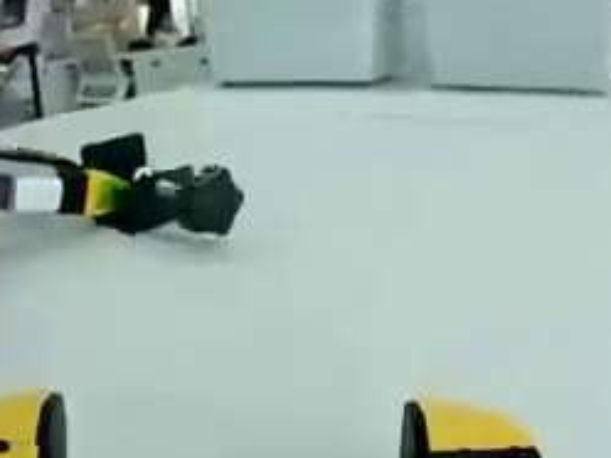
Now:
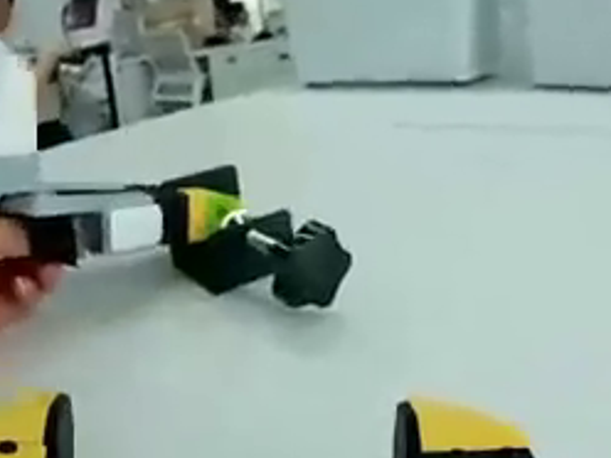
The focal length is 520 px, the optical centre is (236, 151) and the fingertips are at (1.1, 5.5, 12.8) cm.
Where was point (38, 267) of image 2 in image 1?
out of view
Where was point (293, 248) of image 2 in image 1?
[195, 188]
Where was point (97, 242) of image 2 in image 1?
[4, 201]
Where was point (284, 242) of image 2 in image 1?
[188, 186]
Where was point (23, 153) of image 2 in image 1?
out of view
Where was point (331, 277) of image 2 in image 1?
[227, 211]
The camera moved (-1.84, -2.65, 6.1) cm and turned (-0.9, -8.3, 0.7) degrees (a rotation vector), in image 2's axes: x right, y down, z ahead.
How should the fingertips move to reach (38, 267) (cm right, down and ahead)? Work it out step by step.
Match in image 1: out of view, so can't triangulate
Estimated depth ≈ 22.4 cm
Right of the camera ≈ -9.2 cm
Down from the camera ≈ 5.3 cm
From the fingertips = (right, down, depth) - fingertips = (-9.2, 5.3, 22.4) - (1.1, 5.5, 12.8) = (-10.3, -0.2, 9.6) cm
Between the fingers? no
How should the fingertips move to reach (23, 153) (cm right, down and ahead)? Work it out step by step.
Match in image 1: out of view, so can't triangulate
Estimated depth ≈ 21.6 cm
Right of the camera ≈ -9.4 cm
Down from the camera ≈ 0.1 cm
From the fingertips = (right, down, depth) - fingertips = (-9.4, 0.1, 21.6) - (1.1, 5.5, 12.8) = (-10.5, -5.4, 8.8) cm
Between the fingers? no
